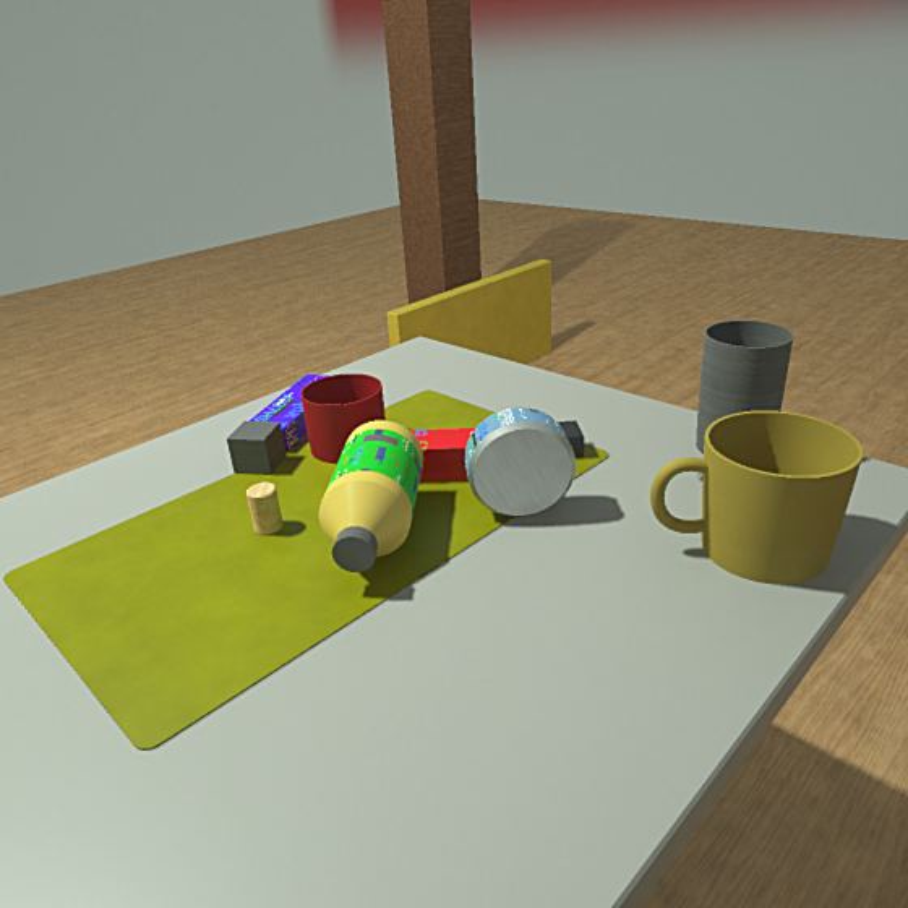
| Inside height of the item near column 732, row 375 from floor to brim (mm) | 107 |
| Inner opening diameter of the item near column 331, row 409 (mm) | 74 |
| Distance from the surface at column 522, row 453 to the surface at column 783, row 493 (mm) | 186 |
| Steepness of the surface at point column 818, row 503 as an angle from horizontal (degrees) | 87 |
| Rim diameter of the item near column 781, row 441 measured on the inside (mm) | 94 |
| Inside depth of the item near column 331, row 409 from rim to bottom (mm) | 58 |
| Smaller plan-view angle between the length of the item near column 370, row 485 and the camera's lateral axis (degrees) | 86 |
